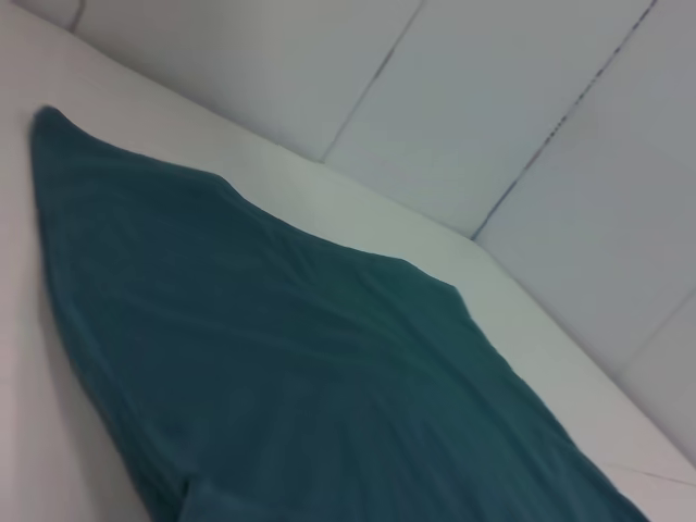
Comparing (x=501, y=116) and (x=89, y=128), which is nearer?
(x=89, y=128)

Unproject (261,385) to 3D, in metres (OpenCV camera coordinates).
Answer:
(-0.048, 0.074, 0.405)

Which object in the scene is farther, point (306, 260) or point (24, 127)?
point (306, 260)

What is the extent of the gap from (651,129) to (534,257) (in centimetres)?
26.4

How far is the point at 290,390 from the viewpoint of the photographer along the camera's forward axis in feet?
1.38

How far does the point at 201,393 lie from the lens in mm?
366

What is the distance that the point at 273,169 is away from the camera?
83.5 centimetres

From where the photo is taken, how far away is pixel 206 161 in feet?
2.30

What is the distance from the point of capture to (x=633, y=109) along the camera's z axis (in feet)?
3.46

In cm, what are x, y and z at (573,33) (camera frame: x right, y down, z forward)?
(36.1, -36.1, 103.8)

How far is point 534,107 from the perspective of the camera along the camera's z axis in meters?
1.10

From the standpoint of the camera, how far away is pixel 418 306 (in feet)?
2.29

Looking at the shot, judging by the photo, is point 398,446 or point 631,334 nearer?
point 398,446

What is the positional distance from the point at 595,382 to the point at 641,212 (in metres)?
0.28

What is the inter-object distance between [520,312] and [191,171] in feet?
1.84

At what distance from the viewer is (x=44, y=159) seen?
48.5 centimetres

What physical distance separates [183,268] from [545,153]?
2.811 feet
